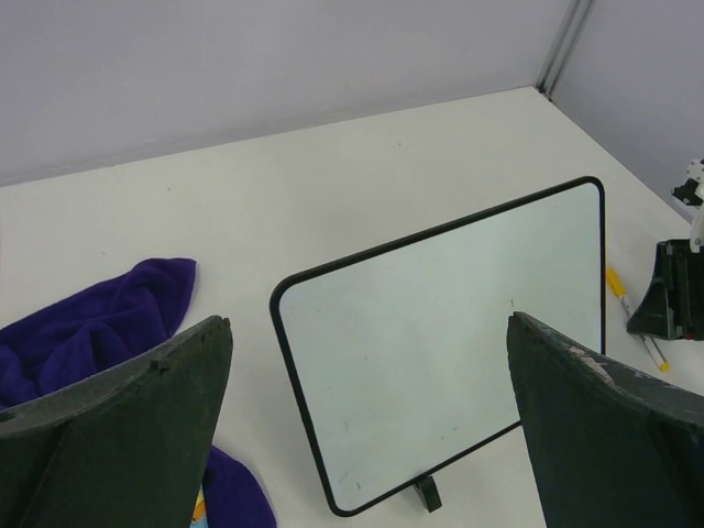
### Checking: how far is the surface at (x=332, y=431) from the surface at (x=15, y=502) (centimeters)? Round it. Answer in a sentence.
The distance from the surface at (x=332, y=431) to the surface at (x=15, y=502) is 30cm.

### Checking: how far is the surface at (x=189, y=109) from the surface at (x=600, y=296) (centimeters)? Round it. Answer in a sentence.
The distance from the surface at (x=189, y=109) to the surface at (x=600, y=296) is 55cm.

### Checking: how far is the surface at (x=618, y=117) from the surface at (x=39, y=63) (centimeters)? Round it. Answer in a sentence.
The distance from the surface at (x=618, y=117) to the surface at (x=39, y=63) is 85cm.

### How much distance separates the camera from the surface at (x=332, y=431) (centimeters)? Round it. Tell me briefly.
The surface at (x=332, y=431) sits 35cm from the camera.

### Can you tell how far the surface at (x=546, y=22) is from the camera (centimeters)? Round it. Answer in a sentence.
The photo places the surface at (x=546, y=22) at a depth of 80cm.

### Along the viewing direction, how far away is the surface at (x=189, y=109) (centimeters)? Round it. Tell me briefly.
The surface at (x=189, y=109) appears at a camera distance of 64cm.

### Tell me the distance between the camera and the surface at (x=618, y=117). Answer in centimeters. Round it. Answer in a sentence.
From where the picture was taken, the surface at (x=618, y=117) is about 80cm away.

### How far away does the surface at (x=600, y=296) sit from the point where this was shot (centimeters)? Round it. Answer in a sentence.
The range from the camera to the surface at (x=600, y=296) is 43cm.

